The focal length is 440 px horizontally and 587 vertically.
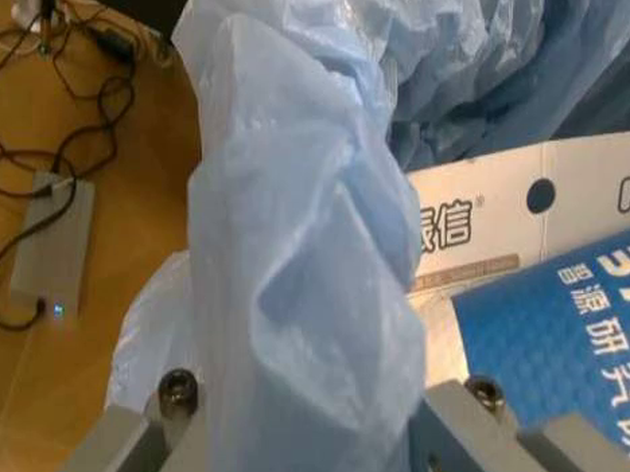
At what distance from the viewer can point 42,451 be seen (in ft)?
2.533

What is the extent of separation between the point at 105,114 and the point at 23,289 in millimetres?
468

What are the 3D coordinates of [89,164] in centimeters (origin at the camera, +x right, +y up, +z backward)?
(-58.2, 13.9, -108.7)

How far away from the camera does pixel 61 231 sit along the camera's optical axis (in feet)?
3.094

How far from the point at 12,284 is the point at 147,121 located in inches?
20.79

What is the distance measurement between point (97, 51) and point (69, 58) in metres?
0.087

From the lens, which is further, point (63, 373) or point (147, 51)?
point (147, 51)

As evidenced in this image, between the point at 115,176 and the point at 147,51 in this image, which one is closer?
the point at 115,176

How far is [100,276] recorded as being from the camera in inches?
38.35

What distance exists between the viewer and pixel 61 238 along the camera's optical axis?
935mm

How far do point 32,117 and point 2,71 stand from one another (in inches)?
5.22

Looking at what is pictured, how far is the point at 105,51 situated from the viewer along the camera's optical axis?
50.28 inches

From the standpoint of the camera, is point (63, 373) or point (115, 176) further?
point (115, 176)

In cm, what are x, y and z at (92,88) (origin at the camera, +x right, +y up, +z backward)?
(-63.0, 31.5, -119.5)

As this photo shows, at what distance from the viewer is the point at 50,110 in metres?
1.098

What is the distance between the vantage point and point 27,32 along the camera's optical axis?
45.49 inches

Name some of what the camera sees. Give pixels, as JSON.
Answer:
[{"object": "cup", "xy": [591, 338]}]

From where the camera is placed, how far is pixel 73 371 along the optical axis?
2.818 feet
